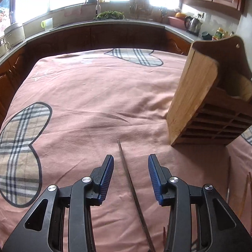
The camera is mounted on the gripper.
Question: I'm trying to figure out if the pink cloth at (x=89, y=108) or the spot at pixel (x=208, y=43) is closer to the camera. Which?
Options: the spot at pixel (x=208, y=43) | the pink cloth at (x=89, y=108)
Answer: the spot at pixel (x=208, y=43)

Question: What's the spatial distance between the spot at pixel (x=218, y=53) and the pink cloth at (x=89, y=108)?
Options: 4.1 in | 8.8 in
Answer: 8.8 in

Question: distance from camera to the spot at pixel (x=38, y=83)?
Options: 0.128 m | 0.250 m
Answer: 0.250 m

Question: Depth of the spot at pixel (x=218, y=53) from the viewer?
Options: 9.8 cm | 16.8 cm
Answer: 9.8 cm

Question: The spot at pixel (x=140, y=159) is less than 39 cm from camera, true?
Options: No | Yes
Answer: Yes

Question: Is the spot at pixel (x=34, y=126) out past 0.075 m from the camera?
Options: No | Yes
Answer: Yes

